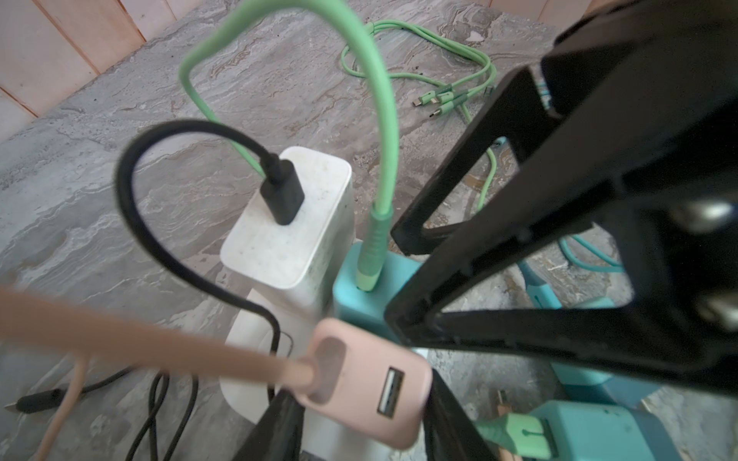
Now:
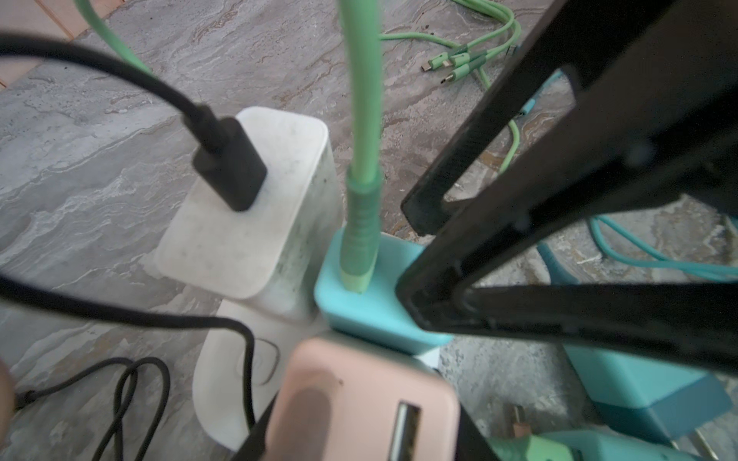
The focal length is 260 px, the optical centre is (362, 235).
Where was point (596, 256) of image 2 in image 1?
[564, 264]
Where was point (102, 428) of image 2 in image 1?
[138, 420]
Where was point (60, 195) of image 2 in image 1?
[93, 214]
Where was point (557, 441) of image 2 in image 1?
[530, 414]
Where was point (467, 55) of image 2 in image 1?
[451, 94]
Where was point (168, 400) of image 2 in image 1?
[198, 394]
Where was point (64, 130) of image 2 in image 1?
[95, 155]
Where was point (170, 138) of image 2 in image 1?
[193, 163]
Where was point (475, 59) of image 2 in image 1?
[458, 97]
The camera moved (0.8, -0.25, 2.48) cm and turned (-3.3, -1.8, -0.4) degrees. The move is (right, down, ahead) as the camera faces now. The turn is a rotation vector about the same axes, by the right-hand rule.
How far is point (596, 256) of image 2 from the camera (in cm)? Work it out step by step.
Match in image 1: (564, 264)
Lens distortion: small
Without the rotation = (564, 264) rotated by (3.3, 1.8, 0.4) degrees = (576, 251)
Parallax in x = 576 - 596 = -20 px
Pixels from centre = 576 - 362 = 214 px
Depth = (focal length * move right - pixels from centre * move ahead) / parallax = (260 * 0.8 - 214 * 2.48) / (-20) = (208 - 530.72) / (-20) = -322.72 / (-20) = 16.1 cm
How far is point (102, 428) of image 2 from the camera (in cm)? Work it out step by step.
Match in image 1: (138, 420)
Lens distortion: small, but non-square pixels can throw off triangulation
Depth by eye ≈ 12.5 cm
